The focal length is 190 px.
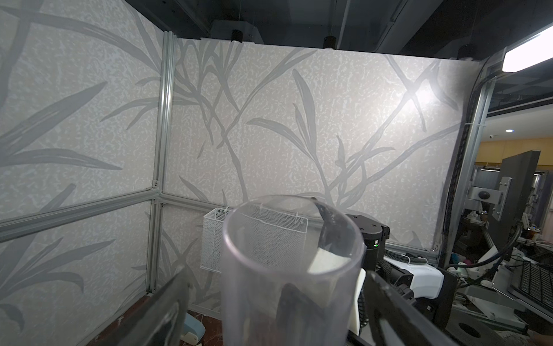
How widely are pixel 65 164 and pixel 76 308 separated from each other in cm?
40.3

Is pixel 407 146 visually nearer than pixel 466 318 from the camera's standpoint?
Yes

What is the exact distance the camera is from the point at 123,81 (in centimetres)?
59.5

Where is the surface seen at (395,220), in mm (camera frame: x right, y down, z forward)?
(402, 150, 658)

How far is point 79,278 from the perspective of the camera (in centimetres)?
56.6

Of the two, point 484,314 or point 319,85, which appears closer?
point 319,85

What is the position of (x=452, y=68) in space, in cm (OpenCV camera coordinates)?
(53.0, -29.2, 58.6)

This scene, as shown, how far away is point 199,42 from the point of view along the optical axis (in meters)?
0.717

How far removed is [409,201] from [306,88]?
49.1cm

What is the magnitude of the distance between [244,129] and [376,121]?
0.453 meters

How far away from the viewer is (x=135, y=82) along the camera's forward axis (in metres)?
0.634

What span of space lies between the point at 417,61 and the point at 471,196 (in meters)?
0.414

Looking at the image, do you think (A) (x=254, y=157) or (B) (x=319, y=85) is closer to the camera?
(B) (x=319, y=85)

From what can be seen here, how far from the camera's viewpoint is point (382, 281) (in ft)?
0.271

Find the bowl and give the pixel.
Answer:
[287, 270]

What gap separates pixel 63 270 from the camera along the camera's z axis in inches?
20.64

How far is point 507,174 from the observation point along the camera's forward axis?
550 millimetres

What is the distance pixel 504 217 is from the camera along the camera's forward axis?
0.504 m
